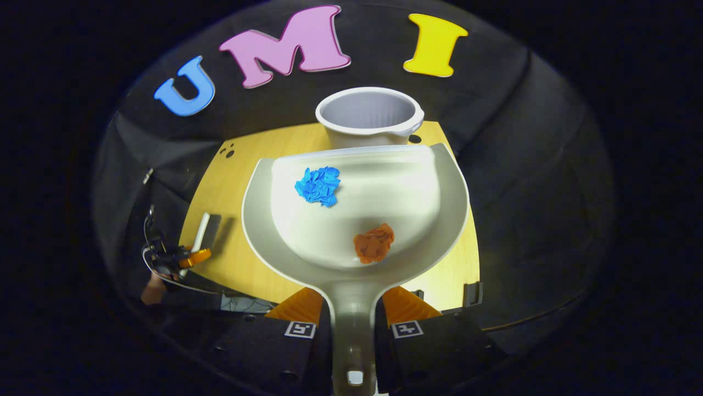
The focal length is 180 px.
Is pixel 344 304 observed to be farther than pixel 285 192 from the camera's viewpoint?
No

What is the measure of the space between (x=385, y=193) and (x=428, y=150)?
6.8 cm

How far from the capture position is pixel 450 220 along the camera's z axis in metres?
0.128

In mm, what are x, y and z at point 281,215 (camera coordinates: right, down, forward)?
(-73, 16, 170)

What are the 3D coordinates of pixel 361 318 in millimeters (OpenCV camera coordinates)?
(5, 76, 81)

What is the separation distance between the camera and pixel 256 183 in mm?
160

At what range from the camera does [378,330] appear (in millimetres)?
65

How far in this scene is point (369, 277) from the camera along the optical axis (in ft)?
0.405

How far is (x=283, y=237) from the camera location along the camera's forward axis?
15.9 cm

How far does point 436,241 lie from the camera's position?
12.7cm

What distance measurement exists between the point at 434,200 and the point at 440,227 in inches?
1.30

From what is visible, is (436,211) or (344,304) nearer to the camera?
(344,304)

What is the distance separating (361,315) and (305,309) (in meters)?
0.034

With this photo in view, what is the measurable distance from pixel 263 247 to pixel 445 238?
0.143 m

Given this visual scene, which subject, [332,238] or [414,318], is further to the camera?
[332,238]

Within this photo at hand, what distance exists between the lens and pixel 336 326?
3.00 inches

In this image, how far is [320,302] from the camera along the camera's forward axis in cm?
9.6

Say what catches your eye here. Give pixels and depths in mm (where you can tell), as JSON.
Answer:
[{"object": "crumpled orange paper scrap", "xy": [373, 243], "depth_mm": 145}, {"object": "white ribbed plastic garbage bin", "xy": [369, 114]}, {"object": "crumpled blue paper scrap", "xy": [318, 185]}, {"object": "pale grey plastic dustpan", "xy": [450, 209], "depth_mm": 134}]
